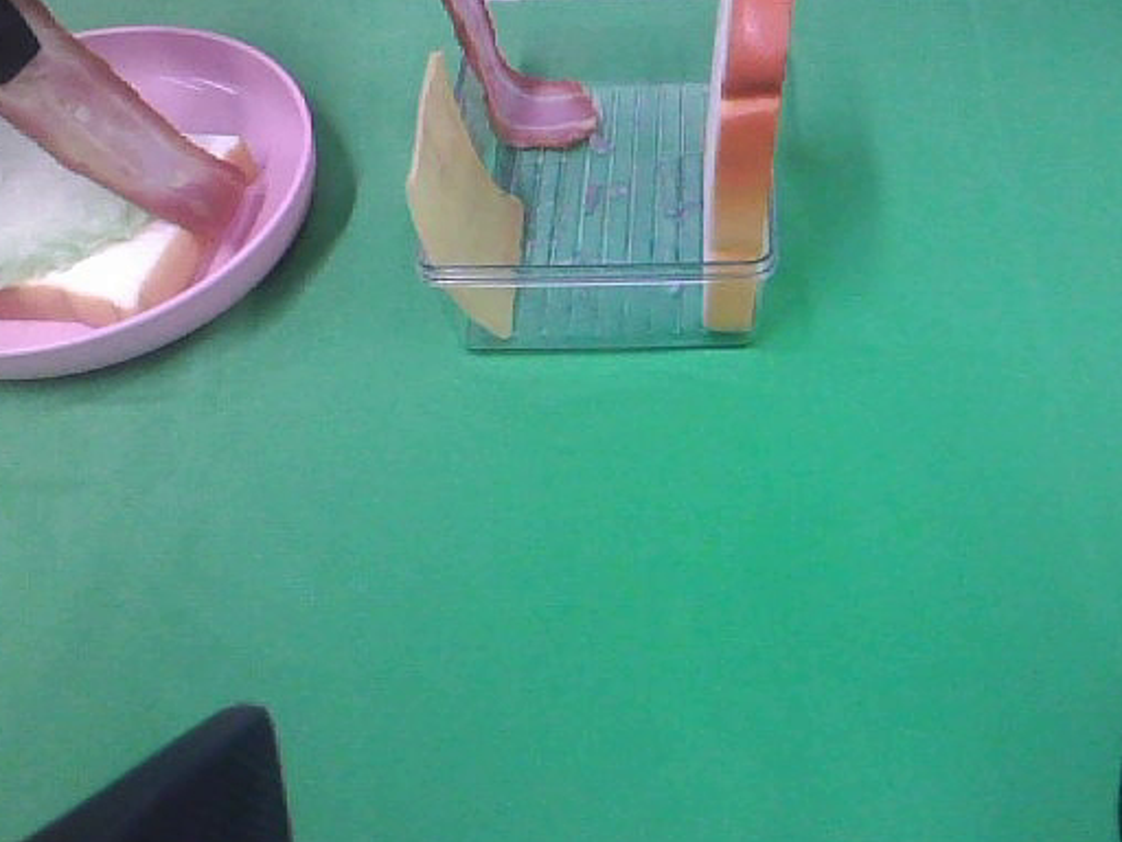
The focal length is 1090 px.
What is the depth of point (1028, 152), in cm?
47.9
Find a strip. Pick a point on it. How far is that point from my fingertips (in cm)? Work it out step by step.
Where the fingertips would meet: pixel (687, 766), depth ≈ 12.0 cm
Strip: pixel (64, 101), depth ≈ 39.3 cm
Ahead = object depth - fingertip depth = 39.3 - 12.0 = 27.3 cm
Right of the fingertips ≈ -22.0 cm
Down from the fingertips ≈ -16.6 cm
Distance = sqrt(ahead^2 + right^2 + down^2) = sqrt(27.3^2 + (-22.0)^2 + (-16.6)^2) = 38.8 cm
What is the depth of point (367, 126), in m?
0.506
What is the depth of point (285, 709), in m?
0.347
